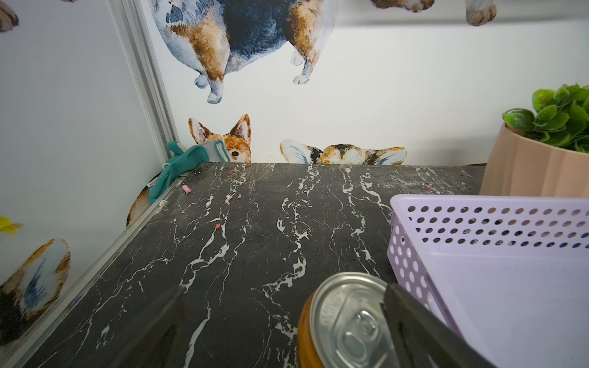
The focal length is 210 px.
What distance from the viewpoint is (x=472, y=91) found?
40.9cm

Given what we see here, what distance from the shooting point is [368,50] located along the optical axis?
386 mm

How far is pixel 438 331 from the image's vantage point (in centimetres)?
6.4

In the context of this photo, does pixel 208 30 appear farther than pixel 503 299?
Yes

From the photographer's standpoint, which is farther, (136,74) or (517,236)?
(136,74)

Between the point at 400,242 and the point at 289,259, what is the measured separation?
0.431 ft

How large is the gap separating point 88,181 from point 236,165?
25.0 cm

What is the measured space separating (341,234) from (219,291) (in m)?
0.175

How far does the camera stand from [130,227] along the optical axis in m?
0.364

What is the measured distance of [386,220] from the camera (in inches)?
12.67

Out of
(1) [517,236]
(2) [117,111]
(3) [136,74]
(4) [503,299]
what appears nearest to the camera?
(4) [503,299]

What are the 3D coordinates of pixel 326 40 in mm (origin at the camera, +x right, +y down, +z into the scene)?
(72, -242, 382)

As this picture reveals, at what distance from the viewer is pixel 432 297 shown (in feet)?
0.539

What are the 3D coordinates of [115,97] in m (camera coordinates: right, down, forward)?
(-0.300, -0.133, 0.358)

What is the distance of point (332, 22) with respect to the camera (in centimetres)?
36.9

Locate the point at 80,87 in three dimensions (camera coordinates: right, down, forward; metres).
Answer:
(-0.303, -0.125, 0.301)

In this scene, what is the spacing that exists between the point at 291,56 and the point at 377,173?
280 millimetres

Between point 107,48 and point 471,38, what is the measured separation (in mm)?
627

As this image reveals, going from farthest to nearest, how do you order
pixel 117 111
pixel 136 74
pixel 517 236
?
pixel 136 74 → pixel 117 111 → pixel 517 236

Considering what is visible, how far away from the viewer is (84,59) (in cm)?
30.5

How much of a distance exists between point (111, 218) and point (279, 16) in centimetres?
44.4

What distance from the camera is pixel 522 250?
0.253m
